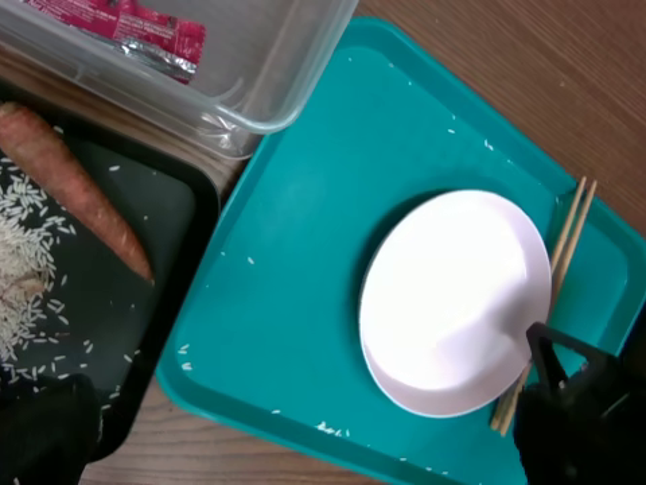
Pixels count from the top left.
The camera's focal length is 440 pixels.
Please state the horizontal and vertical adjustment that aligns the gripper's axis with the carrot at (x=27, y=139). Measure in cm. left 15.1; up 2.0
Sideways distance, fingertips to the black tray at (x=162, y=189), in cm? left 9.4
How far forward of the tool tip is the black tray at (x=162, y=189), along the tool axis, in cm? 19.7
